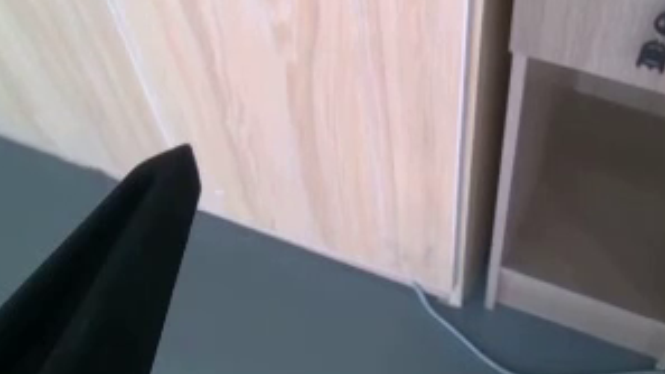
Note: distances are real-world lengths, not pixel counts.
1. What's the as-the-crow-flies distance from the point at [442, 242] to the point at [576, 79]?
17.3 in
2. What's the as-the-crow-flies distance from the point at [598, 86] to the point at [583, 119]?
2.5 in
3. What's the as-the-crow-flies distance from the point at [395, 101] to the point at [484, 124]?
4.3 in
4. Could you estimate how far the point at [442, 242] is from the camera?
38.9 in
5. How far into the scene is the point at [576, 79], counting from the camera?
48.1 in
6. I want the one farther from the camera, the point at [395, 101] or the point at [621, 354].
the point at [621, 354]
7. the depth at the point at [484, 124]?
32.8 in
